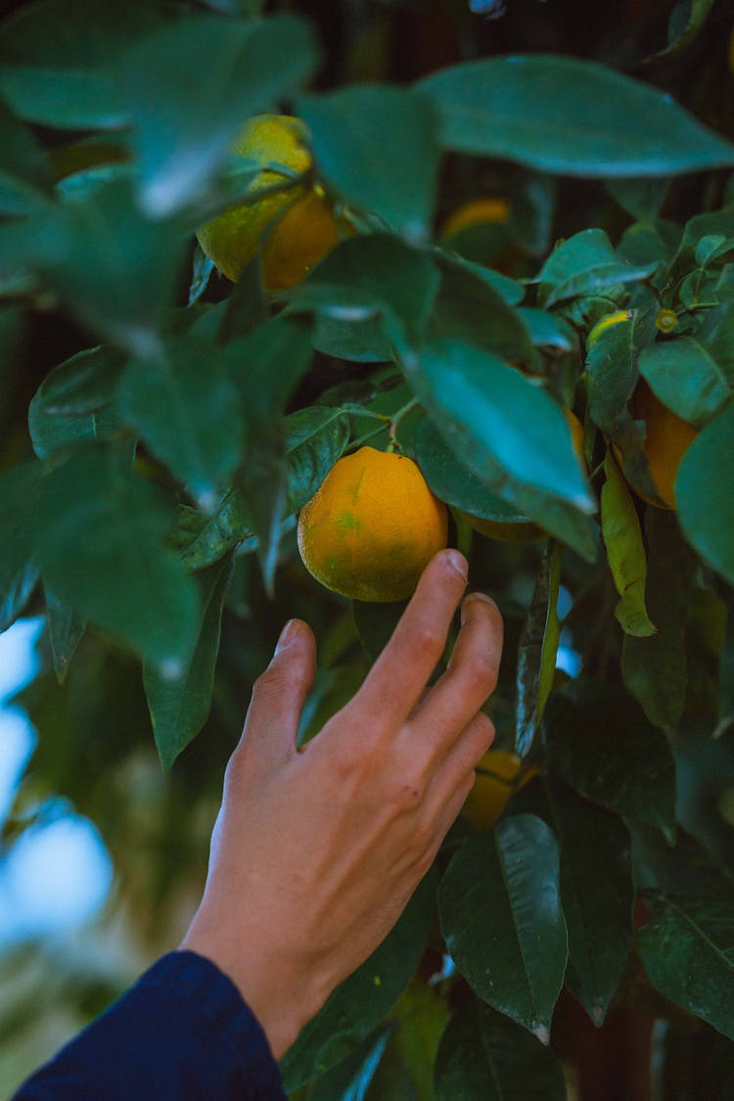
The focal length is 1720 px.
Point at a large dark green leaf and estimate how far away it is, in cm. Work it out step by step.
Position in the image: (588, 890)
Endpoints: (564, 784), (603, 1022)
Apparent span = √((603 − 564)² + (1022 − 784)²) = 241 px
Actual span ≈ 11.2 cm
Distance from the camera = focal length × actual span ÷ apparent span = 1720 × 11.2 ÷ 241 = 79.9 cm
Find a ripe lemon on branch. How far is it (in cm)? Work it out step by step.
Position in the image: (276, 211)
Endpoints: (265, 287), (283, 114)
Apparent span = √((283 − 265)² + (287 − 114)²) = 174 px
Actual span ≈ 6.6 cm
Distance from the camera = focal length × actual span ÷ apparent span = 1720 × 6.6 ÷ 174 = 65.2 cm
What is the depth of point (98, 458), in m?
0.532
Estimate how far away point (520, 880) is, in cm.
76.0
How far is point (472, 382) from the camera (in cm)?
52.0
